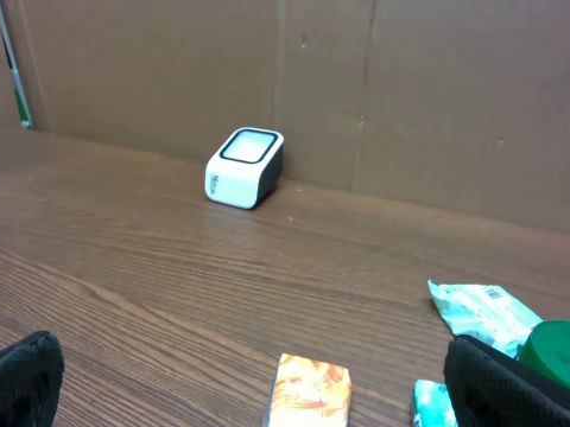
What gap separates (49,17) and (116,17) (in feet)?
0.697

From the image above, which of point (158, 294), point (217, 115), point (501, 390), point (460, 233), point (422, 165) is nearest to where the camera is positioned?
point (501, 390)

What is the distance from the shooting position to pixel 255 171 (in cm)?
54.6

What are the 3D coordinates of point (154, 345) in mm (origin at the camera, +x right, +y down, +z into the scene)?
(-113, 115, 327)

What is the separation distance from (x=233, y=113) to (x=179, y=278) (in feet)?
1.206

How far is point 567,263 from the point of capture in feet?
1.563

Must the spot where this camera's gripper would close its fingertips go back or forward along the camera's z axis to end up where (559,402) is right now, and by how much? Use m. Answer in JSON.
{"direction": "back", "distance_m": 0.030}

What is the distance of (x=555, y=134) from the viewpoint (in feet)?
1.656

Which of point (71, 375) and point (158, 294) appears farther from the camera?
point (158, 294)

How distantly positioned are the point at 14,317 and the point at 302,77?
492 millimetres

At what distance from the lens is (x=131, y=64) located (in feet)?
2.435

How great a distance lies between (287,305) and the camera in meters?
0.385

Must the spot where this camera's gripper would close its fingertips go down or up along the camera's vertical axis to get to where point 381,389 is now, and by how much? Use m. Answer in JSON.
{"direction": "down", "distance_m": 0.103}

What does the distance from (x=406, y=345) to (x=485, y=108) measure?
349 millimetres

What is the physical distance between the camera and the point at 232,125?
0.693 meters

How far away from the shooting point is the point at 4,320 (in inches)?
13.44

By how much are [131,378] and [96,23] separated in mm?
725

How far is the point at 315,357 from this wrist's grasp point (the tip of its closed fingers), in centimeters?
25.0

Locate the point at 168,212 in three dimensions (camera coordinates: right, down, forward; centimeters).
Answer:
(-16.9, -0.1, 54.7)

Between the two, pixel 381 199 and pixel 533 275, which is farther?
pixel 381 199

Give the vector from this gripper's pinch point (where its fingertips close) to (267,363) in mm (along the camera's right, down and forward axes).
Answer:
(-9, 90, 224)

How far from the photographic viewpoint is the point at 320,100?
0.607m

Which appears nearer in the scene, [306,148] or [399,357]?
[399,357]

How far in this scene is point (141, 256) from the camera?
1.461 ft

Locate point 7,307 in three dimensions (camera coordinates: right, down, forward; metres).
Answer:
(-0.269, 0.092, 0.356)

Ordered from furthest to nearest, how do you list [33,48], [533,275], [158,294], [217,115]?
[33,48], [217,115], [533,275], [158,294]

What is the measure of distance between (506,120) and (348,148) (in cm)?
21.5
